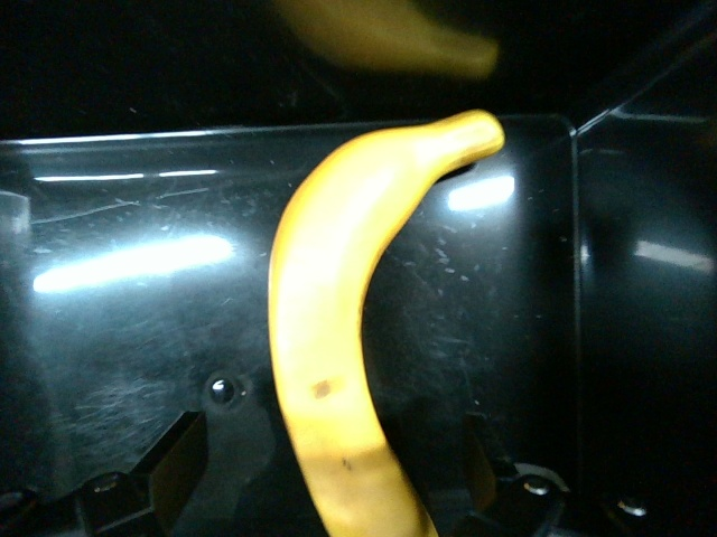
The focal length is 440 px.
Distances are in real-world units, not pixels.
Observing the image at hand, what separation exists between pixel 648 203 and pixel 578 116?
47 millimetres

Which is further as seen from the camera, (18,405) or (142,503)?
(18,405)

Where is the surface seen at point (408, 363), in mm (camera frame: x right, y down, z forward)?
(19, 37, 180)

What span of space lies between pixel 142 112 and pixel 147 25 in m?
0.055

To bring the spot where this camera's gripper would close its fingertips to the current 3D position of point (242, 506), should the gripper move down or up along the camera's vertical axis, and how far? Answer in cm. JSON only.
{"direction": "down", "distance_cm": 3.8}

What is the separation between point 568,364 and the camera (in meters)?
0.178

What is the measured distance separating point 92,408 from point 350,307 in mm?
128

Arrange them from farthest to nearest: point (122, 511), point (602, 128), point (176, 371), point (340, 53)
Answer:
1. point (176, 371)
2. point (602, 128)
3. point (340, 53)
4. point (122, 511)

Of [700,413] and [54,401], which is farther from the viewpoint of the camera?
[54,401]

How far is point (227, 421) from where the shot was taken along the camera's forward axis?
183mm

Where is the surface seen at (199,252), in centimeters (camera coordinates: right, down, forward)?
(-6.7, -0.9, 18.0)

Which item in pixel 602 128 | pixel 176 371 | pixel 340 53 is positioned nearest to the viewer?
pixel 340 53

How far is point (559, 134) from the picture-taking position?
174 millimetres

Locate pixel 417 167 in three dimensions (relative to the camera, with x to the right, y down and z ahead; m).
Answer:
(0.019, -0.036, 0.147)

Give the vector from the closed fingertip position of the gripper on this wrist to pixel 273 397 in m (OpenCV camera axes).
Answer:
(-0.027, -0.010, 0.018)

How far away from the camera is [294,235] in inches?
5.62

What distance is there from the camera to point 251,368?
182 millimetres

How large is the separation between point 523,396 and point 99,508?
0.151 m

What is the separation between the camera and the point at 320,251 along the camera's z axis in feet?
0.462

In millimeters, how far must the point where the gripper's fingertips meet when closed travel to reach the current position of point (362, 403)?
31

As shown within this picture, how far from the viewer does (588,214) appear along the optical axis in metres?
0.170

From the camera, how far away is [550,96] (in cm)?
16.2

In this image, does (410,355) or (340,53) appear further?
(410,355)

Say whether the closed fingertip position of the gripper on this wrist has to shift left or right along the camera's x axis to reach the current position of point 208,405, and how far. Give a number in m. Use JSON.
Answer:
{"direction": "left", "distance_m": 0.054}

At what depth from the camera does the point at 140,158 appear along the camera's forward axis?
179 mm

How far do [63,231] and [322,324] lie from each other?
125 mm
